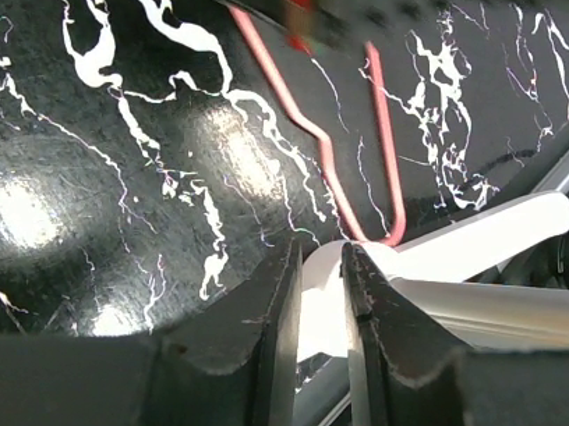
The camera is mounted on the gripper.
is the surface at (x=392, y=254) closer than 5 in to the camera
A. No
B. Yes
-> A
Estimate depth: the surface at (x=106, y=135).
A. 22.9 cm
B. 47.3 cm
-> A
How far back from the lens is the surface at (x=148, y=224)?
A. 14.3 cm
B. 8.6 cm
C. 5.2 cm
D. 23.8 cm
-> D
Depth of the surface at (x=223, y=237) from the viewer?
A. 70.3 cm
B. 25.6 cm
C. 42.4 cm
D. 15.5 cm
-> B
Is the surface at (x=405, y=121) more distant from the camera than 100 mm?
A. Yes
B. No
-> A
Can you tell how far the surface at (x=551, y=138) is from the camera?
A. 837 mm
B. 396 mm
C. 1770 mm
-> B
